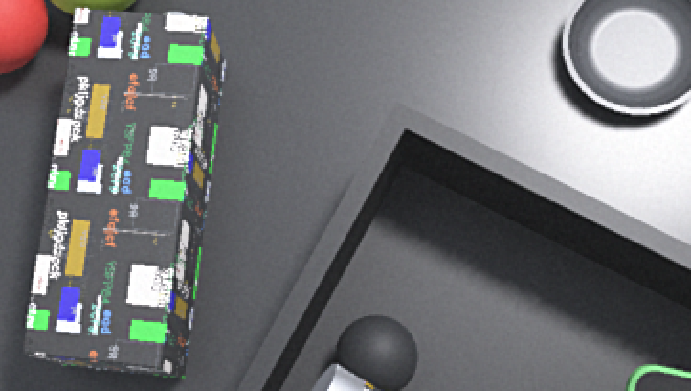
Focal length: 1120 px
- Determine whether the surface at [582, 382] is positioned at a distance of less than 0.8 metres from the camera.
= yes
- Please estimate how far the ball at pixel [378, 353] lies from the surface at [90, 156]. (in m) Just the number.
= 0.177
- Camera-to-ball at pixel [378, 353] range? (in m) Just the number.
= 0.559
